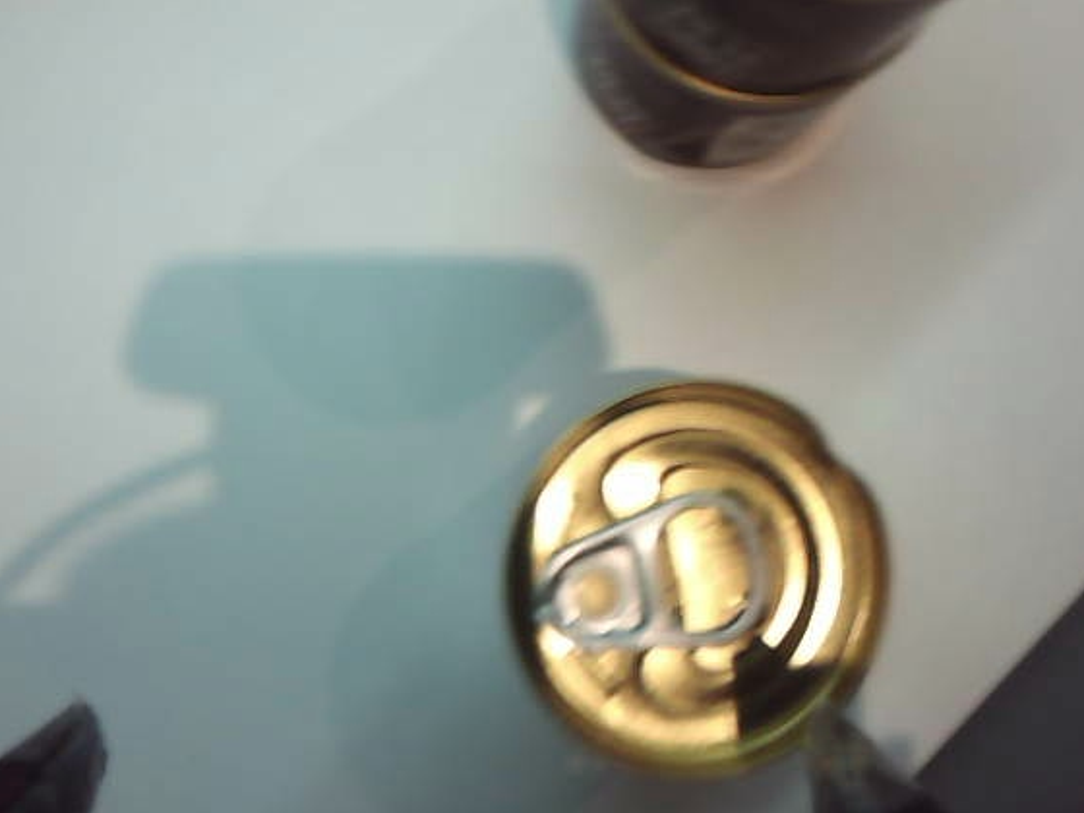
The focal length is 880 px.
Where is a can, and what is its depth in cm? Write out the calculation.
Position in the image: (699, 556)
Edges: (555, 710), (828, 449)
Span in pixels = √((828 − 555)² + (710 − 449)²) = 378 px
Physical span ≈ 5.3 cm
Depth = focal length × physical span / span in pixels = 880 × 5.3 / 378 = 12.3 cm
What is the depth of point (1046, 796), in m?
0.159
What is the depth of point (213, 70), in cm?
16.3
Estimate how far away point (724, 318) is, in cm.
16.3
